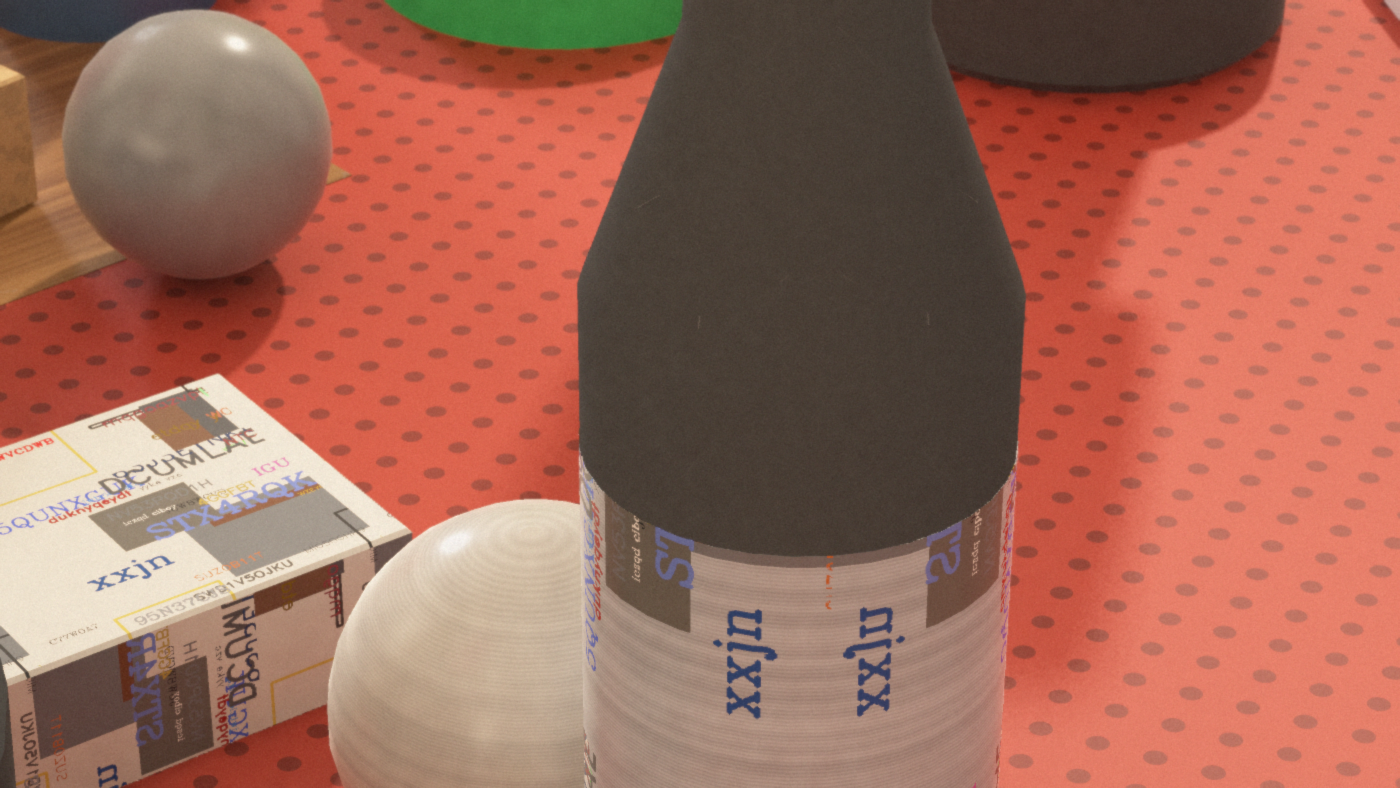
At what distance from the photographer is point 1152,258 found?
770 millimetres

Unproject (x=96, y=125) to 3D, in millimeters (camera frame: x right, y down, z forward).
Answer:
(-124, -55, 729)

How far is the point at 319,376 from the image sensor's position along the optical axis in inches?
28.54

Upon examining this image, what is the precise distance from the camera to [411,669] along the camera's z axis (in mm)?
542

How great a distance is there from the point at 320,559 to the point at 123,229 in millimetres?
148

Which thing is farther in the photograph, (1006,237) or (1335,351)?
(1335,351)

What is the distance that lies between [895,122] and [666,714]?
0.09 metres

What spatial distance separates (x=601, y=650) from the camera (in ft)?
1.60

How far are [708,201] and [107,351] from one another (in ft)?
1.03

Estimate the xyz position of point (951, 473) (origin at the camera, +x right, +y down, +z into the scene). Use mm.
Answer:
(33, 10, 461)

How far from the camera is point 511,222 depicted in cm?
78.3

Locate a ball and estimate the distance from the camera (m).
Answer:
(197, 144), 0.723 m

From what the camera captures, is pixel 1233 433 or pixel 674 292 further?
pixel 1233 433

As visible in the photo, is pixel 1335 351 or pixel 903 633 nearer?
pixel 903 633

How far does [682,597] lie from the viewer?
468mm

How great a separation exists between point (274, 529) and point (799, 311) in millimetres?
198

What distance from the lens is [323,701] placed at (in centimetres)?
62.5

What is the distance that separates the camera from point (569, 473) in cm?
69.3
